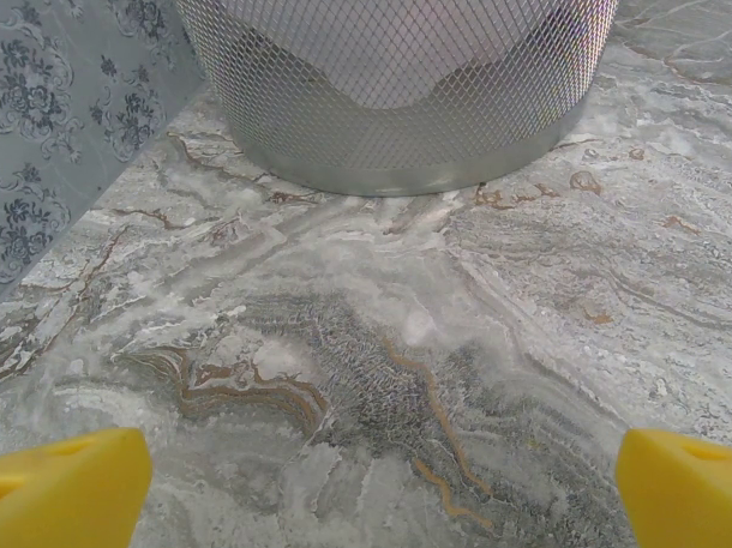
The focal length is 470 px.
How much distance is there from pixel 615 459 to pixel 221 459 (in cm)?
12.3

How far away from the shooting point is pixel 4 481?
0.233 ft

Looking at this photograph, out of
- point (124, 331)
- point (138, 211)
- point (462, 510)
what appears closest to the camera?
point (462, 510)

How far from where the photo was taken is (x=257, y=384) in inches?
6.62

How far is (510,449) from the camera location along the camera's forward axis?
14.4cm

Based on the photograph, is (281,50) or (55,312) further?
(55,312)

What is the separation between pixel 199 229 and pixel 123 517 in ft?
0.51

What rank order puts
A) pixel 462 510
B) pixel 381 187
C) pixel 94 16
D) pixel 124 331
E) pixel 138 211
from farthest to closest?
pixel 94 16 → pixel 138 211 → pixel 381 187 → pixel 124 331 → pixel 462 510

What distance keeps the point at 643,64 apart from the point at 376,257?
0.21m

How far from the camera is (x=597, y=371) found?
6.18 inches

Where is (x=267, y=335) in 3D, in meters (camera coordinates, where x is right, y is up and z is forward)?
(-0.038, -0.024, 0.181)

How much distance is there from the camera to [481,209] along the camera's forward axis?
211 millimetres

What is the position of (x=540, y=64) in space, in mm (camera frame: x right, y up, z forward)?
(66, 80, 177)

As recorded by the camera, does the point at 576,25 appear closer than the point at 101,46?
Yes

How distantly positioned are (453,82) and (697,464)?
5.70 inches

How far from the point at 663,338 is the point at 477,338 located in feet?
0.21

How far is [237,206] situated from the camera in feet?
0.76

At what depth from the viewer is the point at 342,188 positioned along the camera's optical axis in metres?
0.22

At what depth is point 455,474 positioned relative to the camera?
0.464 feet

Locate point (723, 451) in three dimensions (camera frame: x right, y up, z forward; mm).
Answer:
(60, -30, 76)

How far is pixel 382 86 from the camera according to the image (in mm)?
175

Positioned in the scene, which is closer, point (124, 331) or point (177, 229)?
point (124, 331)
